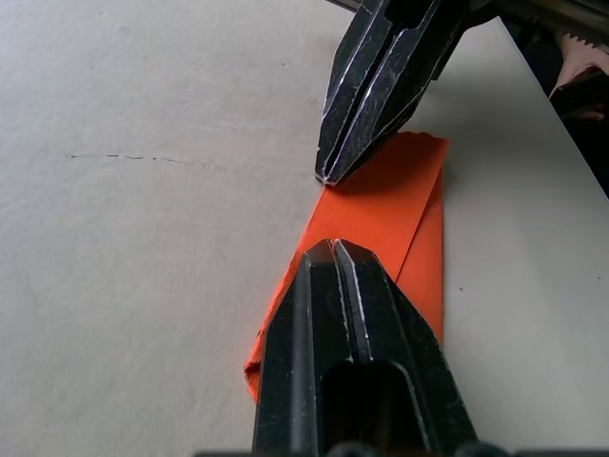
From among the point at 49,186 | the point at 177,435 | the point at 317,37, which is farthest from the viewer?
the point at 317,37

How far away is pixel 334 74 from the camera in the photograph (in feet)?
0.400

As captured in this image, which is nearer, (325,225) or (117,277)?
(117,277)

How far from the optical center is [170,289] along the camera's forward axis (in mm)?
89

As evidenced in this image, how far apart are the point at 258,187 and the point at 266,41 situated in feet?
0.268

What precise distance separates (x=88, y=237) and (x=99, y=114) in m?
0.046

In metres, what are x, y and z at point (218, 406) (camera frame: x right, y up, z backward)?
(-0.018, -0.037, -0.077)

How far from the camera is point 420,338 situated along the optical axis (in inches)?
2.51

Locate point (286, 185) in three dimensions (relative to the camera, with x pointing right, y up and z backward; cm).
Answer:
(-0.5, 1.3, -11.5)

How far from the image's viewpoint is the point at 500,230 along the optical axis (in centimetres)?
12.6

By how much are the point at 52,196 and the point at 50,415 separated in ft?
0.179

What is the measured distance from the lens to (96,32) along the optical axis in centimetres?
14.0

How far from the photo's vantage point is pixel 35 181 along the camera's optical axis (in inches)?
3.90

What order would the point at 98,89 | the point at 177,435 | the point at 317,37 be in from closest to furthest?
the point at 177,435, the point at 98,89, the point at 317,37

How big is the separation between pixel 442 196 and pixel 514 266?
0.032 m

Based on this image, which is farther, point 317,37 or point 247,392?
point 317,37

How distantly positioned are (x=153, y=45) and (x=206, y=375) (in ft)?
0.409

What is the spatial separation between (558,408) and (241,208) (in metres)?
0.098

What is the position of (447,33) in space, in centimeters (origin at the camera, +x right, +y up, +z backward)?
(4.3, 5.8, -11.2)

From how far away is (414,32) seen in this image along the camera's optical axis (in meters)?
0.109

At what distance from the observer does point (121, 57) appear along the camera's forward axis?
0.135 metres

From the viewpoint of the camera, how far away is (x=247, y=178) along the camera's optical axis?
0.114 m

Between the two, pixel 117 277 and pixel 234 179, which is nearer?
pixel 117 277
